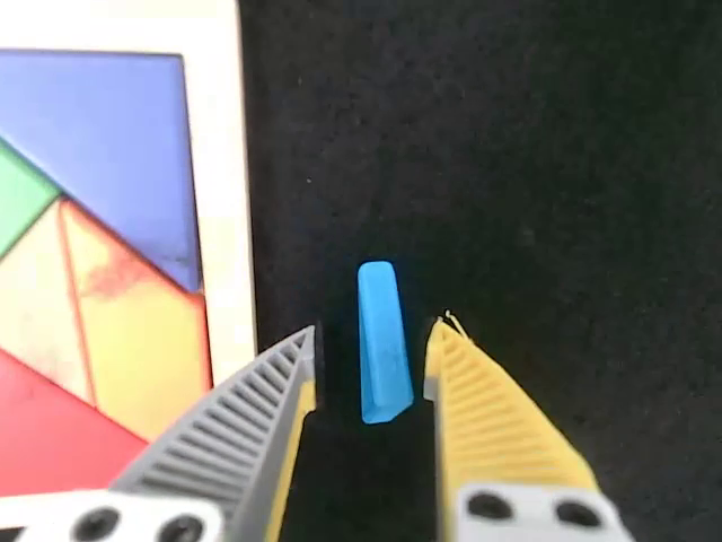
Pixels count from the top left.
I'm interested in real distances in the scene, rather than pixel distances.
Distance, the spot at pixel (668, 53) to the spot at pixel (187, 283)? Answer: Roughly 12.6 cm.
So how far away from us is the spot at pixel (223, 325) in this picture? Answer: Roughly 12.6 cm.
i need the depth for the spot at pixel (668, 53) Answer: Roughly 12.1 cm.
